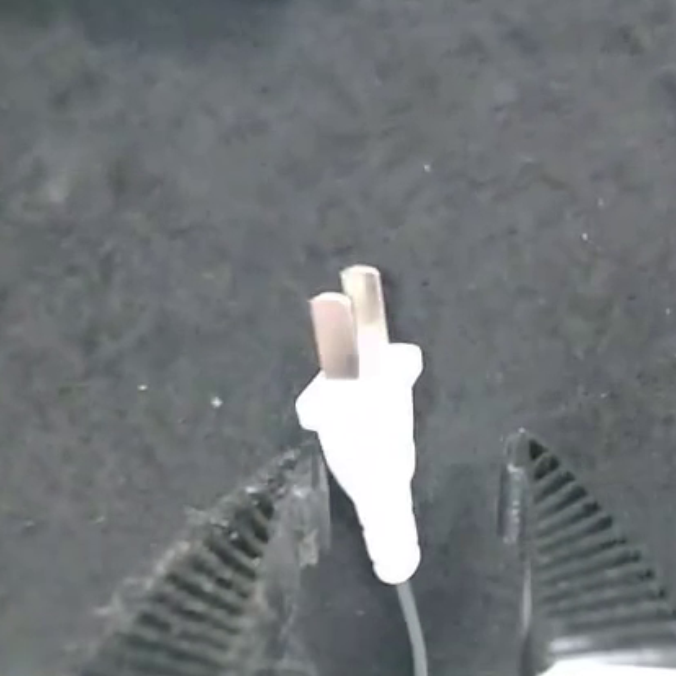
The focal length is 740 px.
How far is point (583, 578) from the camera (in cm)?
9.4
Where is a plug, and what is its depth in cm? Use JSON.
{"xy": [356, 404], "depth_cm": 11.5}
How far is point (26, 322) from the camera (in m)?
0.11
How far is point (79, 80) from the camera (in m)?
0.11
